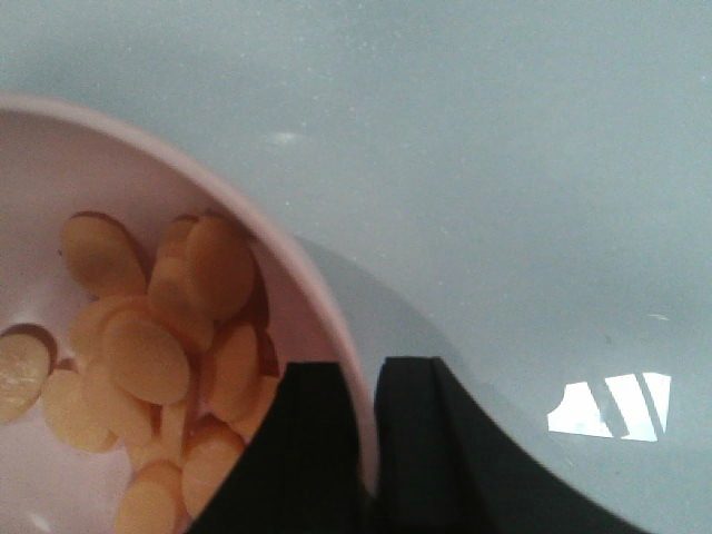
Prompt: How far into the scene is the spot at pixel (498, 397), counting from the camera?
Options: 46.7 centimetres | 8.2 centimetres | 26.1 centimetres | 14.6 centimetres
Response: 14.6 centimetres

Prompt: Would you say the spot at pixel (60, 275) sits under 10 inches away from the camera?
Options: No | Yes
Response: Yes

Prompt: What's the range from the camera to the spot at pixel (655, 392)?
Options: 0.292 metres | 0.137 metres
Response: 0.137 metres

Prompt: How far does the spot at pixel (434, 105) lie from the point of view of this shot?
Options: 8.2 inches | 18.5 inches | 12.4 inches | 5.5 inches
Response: 5.5 inches

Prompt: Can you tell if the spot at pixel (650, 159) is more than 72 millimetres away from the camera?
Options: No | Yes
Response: Yes

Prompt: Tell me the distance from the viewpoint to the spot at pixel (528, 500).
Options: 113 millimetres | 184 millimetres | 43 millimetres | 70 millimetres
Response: 70 millimetres

